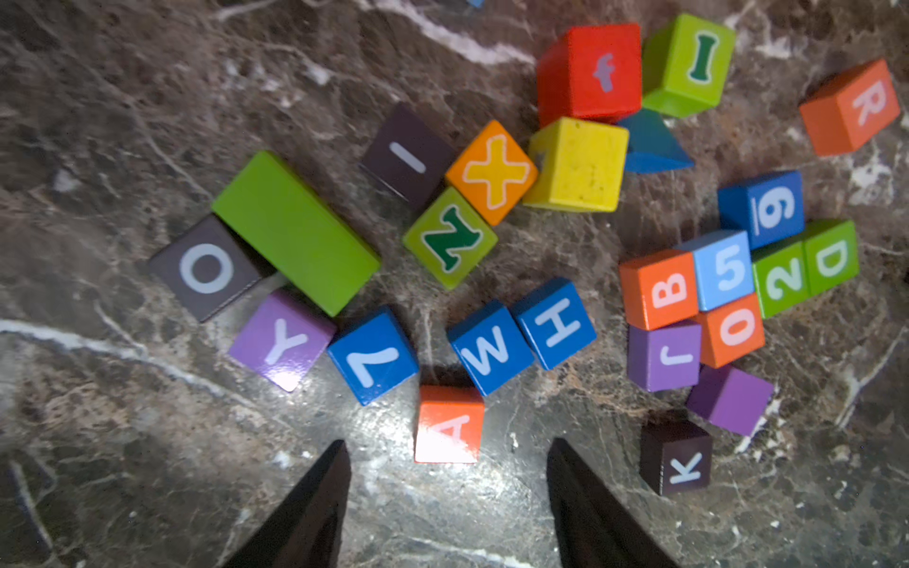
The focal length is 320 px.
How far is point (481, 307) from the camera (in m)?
0.15
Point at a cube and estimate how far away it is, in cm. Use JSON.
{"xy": [450, 239], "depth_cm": 12.8}
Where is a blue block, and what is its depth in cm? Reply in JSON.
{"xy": [374, 358], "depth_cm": 13.5}
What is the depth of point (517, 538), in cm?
17.7
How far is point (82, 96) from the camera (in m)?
0.12
